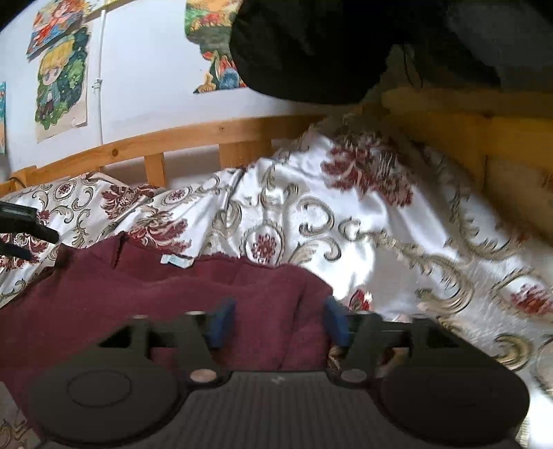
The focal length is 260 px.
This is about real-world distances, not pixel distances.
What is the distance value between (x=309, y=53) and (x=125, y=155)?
1.656 feet

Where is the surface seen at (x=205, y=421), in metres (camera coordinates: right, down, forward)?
(-0.015, 0.036, 0.040)

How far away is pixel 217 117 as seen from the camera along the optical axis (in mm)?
583

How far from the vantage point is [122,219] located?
0.43 m

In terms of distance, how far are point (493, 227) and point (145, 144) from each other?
677mm

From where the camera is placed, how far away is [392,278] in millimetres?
191

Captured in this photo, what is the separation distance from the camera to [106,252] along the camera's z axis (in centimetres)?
32.1

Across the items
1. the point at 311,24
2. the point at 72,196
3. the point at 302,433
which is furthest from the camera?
the point at 72,196

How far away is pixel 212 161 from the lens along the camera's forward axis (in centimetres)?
58.1

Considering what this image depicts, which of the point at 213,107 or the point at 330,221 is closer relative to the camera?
the point at 330,221

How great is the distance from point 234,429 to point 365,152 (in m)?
0.38

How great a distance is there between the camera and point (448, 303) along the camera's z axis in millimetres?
158

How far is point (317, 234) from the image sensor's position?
28.3 centimetres

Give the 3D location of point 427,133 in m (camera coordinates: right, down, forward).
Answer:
(0.253, -0.182, 0.358)

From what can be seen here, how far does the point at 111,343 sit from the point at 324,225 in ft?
0.84

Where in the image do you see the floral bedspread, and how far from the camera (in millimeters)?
(363,241), 241 millimeters

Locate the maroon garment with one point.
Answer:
[166, 296]

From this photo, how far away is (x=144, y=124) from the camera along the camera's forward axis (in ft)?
1.87

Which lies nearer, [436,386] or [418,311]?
[436,386]
